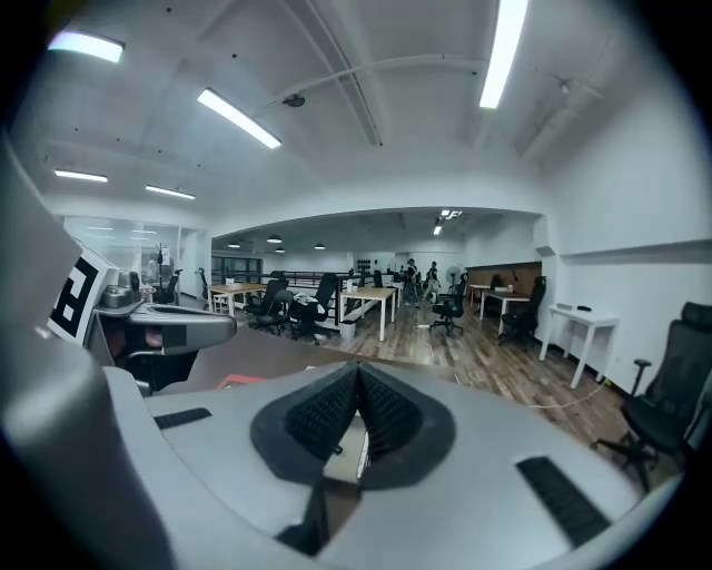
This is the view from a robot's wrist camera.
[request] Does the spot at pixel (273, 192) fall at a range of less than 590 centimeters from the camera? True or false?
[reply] True
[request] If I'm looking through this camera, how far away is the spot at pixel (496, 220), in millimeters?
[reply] 3466
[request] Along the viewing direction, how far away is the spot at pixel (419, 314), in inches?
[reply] 156.7
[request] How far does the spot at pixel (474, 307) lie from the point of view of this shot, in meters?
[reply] 4.541
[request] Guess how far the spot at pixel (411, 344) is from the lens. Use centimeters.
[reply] 235.0
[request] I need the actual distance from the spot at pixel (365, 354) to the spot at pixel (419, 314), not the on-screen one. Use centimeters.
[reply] 238.4
